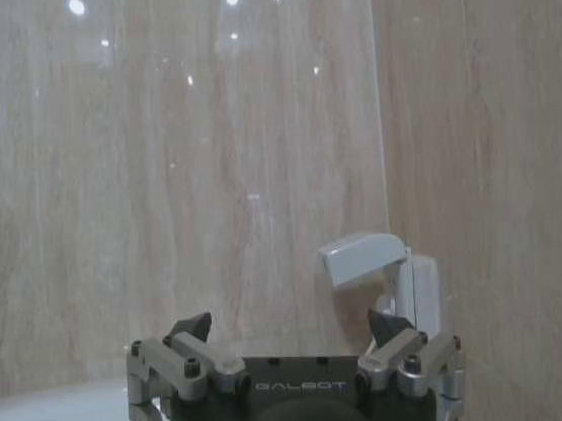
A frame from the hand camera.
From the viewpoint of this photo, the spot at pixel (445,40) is 407 mm away.
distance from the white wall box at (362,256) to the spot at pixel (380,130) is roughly 247 mm
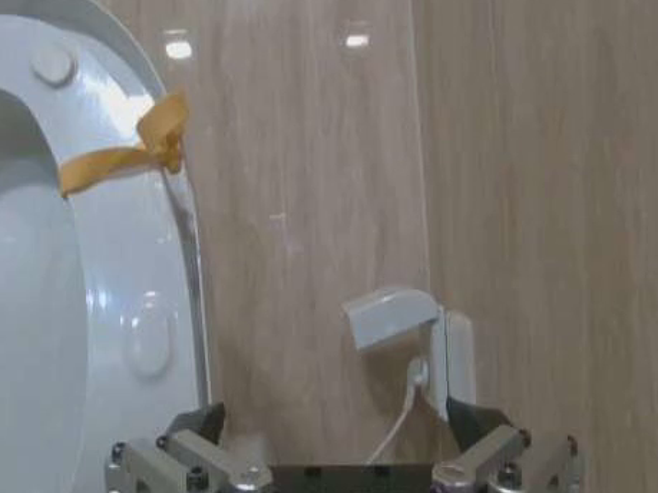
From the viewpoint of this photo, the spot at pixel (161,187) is 355 mm away.
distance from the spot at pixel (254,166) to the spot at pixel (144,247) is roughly 376 mm
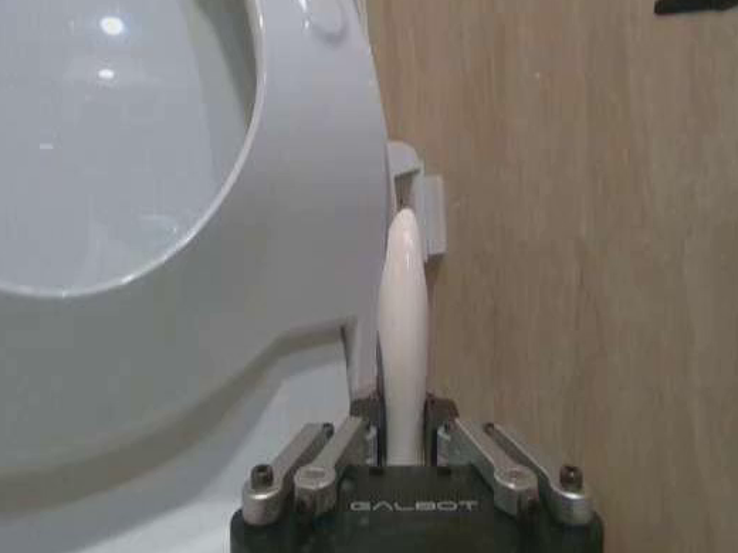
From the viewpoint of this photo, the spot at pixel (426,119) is 678 mm away.
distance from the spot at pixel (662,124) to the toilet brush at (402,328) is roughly 376 mm
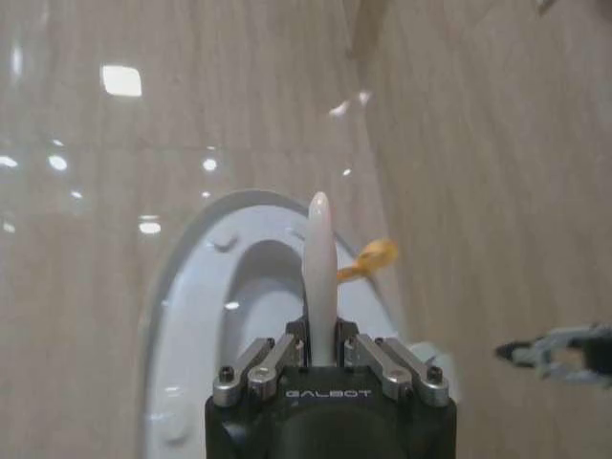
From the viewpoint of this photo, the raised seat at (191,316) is 415 mm away.
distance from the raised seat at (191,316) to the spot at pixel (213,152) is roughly 544 mm
